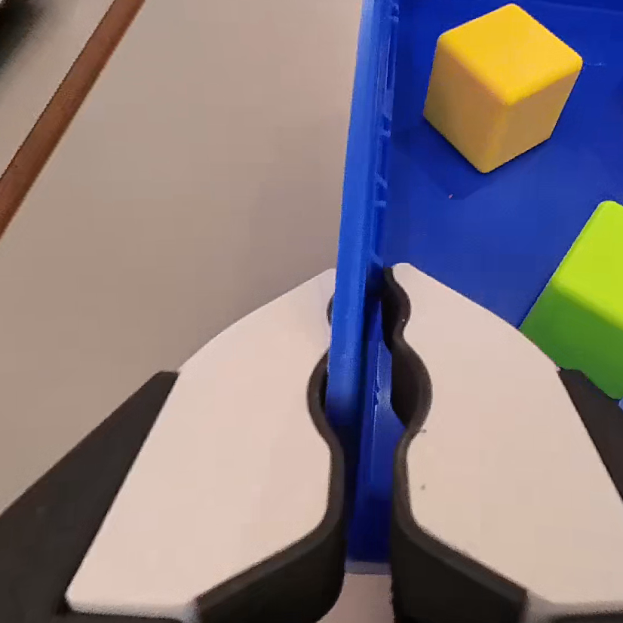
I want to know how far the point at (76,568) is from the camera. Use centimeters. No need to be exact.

7 centimeters

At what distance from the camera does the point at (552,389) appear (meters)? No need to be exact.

0.09 meters

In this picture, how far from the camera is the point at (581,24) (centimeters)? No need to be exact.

29 centimeters

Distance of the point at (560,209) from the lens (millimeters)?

239 millimeters

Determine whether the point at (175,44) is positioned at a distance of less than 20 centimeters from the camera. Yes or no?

No

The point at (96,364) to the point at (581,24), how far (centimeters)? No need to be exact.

28 centimeters

